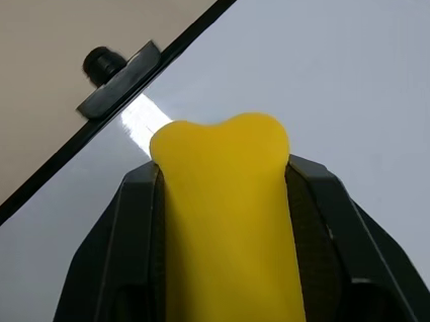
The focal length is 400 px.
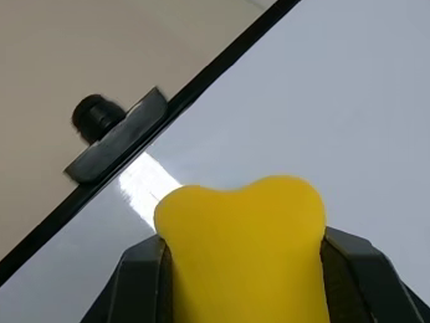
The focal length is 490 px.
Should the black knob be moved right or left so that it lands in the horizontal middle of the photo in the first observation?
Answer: Right
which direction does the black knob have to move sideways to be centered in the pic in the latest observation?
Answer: Right
